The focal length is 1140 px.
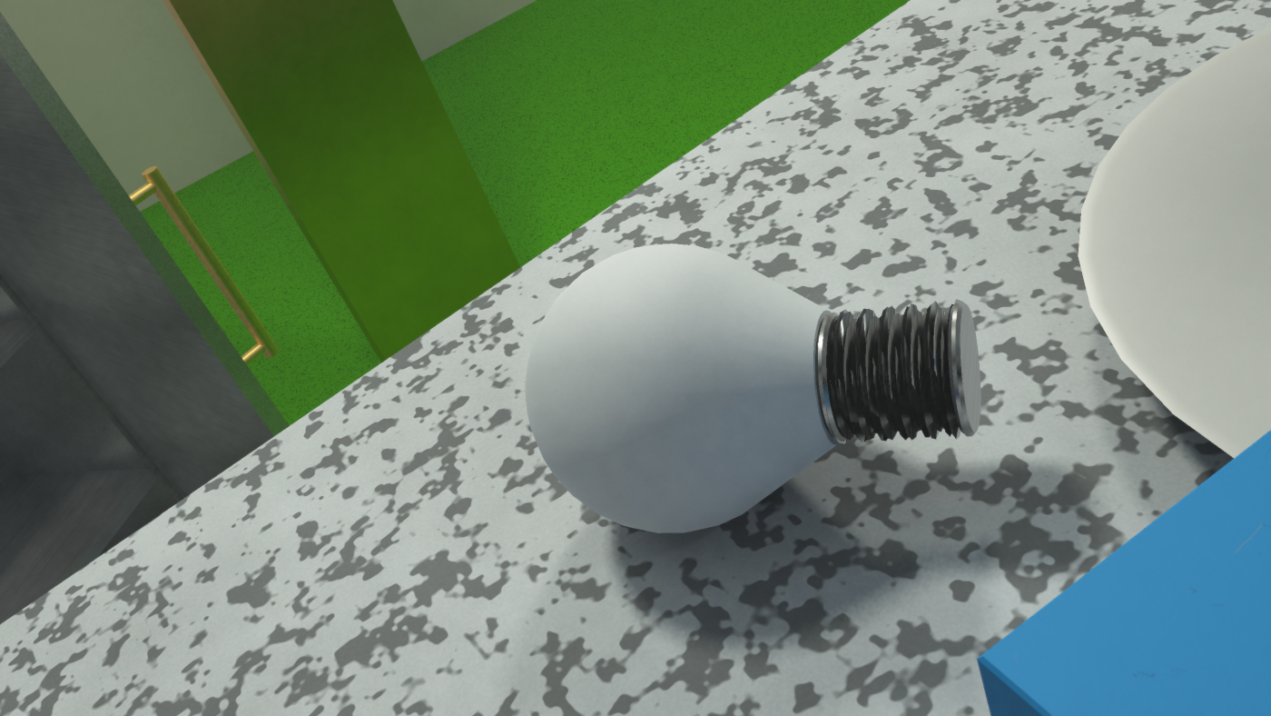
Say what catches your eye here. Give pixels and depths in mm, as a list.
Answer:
- bulb (726, 384): 205 mm

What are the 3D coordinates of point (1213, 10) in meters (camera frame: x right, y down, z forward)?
(0.169, -0.102, 0.333)

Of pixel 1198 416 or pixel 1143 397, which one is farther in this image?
pixel 1143 397

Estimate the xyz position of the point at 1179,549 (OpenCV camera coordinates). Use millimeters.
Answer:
(62, 22, 129)

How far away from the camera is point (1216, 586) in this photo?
12.4 centimetres

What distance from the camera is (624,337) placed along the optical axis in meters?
0.207

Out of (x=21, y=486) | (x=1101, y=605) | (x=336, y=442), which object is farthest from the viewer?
(x=21, y=486)

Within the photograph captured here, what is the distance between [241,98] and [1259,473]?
123.3 cm

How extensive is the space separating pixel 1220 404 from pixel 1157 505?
2.2cm

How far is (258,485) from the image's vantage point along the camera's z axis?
308 millimetres

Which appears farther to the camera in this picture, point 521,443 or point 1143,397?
point 521,443

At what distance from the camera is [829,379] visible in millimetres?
209

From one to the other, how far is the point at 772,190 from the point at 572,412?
149mm

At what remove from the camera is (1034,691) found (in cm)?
12.1

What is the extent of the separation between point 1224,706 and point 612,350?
11.9cm

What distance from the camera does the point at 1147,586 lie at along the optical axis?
4.98 inches

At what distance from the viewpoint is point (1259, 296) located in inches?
8.88

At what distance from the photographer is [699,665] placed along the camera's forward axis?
0.214 meters
